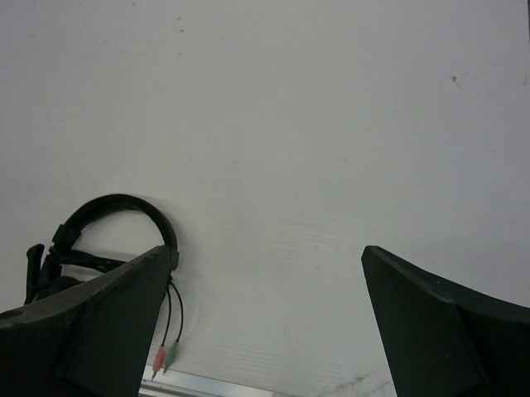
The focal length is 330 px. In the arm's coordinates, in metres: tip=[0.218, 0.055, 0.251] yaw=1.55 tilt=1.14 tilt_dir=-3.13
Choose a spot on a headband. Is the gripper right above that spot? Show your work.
Headband: at (125, 204)
Where the gripper would land: (285, 282)
Gap right in the picture ≈ -0.210 m
Gap up in the picture ≈ 0.104 m
Picture right, in the arm's axes = (cos(yaw), sin(yaw)) = (cos(1.55), sin(1.55)) = (0.021, 1.000)
Picture up, in the arm's axes = (-sin(yaw), cos(yaw)) = (-1.000, 0.021)
Move = gap right × picture right + gap up × picture up = -0.210 × (0.021, 1.000) + 0.104 × (-1.000, 0.021) = (-0.108, -0.208) m
New position = tip + move = (0.218, 0.055) + (-0.108, -0.208) = (0.110, -0.153) m
Length of the move = √((-0.108)² + (-0.208)²) = 0.234 m
Lined up (within 0.02 m)? 0.234 ≥ 0.02, so no
